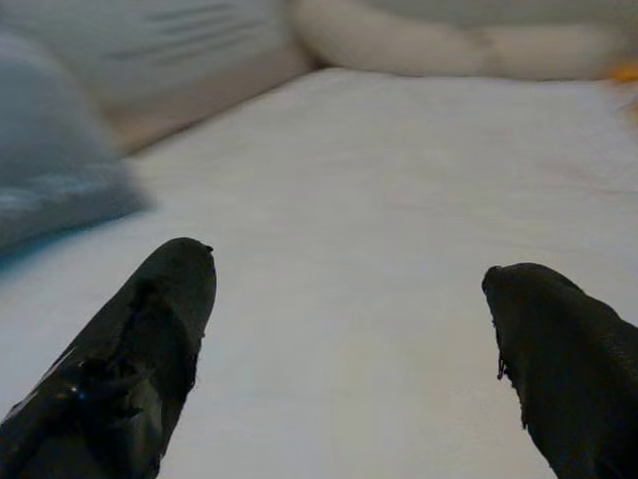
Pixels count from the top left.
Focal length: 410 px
Find the sheet and give the pixel. Answer: (x=379, y=199)
Answer this for the image: the spot at pixel (x=289, y=311) closer to the camera than the spot at pixel (x=61, y=152)? Reply YES or NO. Answer: YES.
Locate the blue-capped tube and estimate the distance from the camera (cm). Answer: No blue-capped tube visible.
